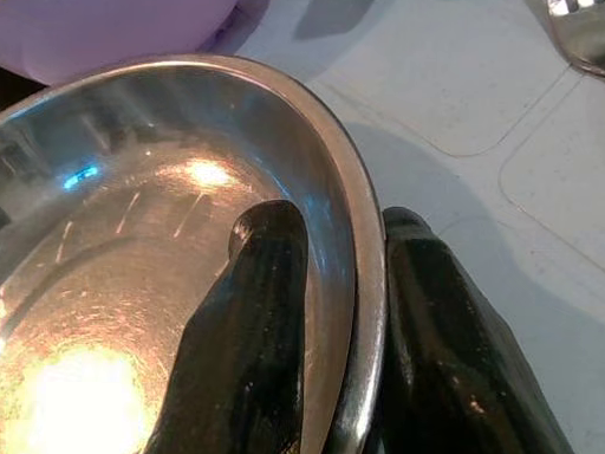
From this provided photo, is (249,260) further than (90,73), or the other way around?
(90,73)

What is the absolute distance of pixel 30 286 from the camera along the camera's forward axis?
0.159 metres

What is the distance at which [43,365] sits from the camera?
138 mm

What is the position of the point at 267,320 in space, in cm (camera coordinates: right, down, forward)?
(-0.5, 1.2, 6.5)

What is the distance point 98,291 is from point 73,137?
0.176ft

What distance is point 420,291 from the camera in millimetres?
69

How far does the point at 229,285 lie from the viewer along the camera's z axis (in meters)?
0.072

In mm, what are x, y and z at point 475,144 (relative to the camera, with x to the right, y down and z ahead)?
(45, -21, 122)

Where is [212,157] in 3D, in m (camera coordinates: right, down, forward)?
(-0.028, -0.022, 0.151)

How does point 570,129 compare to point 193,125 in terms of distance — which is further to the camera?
point 193,125

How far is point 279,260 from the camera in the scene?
0.074 m

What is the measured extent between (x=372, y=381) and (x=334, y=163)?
47mm

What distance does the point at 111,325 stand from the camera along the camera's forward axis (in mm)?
136

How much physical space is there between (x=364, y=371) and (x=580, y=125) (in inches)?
3.28

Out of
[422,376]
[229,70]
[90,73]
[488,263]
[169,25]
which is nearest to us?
[422,376]

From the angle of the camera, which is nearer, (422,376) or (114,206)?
(422,376)

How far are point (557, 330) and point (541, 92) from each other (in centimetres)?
6.3

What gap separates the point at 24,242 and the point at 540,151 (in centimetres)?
16.2

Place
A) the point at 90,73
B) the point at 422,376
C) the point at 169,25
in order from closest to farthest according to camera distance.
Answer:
the point at 422,376 < the point at 90,73 < the point at 169,25

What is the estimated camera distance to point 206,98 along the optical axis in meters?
0.138

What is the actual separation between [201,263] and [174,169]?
0.128 ft

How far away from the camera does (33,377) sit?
13.7cm

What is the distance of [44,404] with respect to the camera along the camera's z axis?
13.0 centimetres
